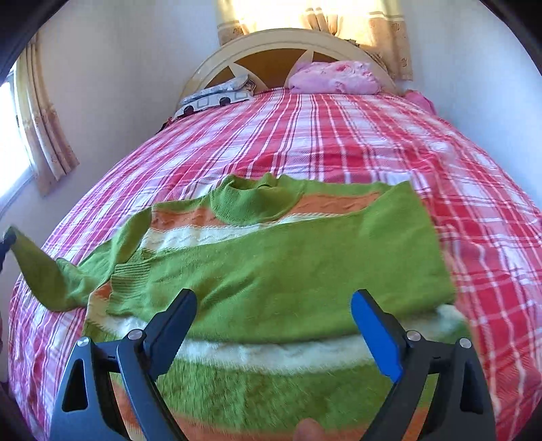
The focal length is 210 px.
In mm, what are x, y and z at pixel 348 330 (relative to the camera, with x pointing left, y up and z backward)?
(-55, -69, -131)

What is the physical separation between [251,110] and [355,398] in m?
0.991

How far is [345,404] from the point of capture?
94 mm

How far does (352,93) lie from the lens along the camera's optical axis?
2.917 feet

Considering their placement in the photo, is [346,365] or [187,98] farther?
[187,98]

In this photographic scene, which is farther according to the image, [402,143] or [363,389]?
[402,143]

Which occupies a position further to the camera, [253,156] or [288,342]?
[253,156]

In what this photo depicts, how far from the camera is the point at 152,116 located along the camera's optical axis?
1.554m

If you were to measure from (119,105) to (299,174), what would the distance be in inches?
79.87

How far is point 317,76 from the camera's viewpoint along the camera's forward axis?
0.940 m

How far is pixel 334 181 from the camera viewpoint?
291 mm

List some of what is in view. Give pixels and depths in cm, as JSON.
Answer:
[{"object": "green sweater", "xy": [271, 264], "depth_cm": 18.3}, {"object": "plaid bed", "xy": [339, 141], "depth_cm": 40.1}]

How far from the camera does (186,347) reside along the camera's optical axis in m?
0.142

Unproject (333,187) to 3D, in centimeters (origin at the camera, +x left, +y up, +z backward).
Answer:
(-8.4, 6.3, -27.4)

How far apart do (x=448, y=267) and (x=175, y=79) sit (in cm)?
207.9

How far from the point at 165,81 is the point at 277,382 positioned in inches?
84.04

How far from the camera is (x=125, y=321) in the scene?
0.172m

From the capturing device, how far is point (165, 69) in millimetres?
1244
